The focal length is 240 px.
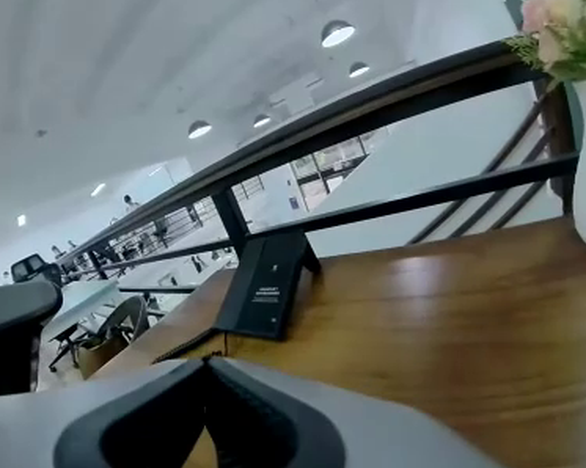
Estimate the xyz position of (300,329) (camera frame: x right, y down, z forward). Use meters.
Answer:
(0.020, 0.171, 0.425)

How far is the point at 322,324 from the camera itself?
42.1 cm

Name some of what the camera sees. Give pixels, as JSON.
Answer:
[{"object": "telephone", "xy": [267, 289]}]

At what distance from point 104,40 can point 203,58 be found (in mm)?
2147

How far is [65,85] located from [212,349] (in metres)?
5.028

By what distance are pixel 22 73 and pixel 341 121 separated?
4688 millimetres

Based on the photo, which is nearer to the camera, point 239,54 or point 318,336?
point 318,336

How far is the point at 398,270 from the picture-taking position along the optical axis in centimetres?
51.0

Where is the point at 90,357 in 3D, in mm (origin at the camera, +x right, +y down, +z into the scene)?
(-909, 599, 751)

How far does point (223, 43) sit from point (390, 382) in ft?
18.518

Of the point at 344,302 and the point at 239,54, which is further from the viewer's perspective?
the point at 239,54

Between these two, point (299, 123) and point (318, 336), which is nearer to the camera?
point (318, 336)

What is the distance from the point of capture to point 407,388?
25.9 centimetres

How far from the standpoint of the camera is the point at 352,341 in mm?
362

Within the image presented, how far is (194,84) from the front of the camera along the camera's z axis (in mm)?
4709

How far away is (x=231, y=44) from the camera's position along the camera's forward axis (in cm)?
407.3

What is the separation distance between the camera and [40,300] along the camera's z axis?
0.311 feet

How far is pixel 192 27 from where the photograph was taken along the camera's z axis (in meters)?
3.301
